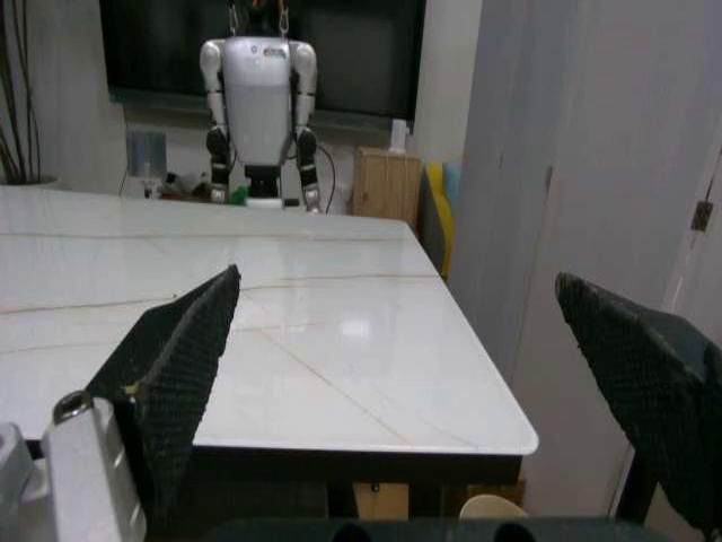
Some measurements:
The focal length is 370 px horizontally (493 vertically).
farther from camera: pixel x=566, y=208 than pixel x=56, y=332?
Yes
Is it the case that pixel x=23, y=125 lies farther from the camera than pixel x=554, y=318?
Yes
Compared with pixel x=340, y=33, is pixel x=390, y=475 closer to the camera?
Yes
